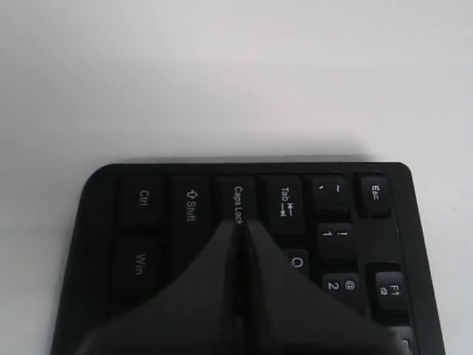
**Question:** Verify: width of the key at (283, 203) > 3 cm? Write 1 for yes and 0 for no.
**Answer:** 0

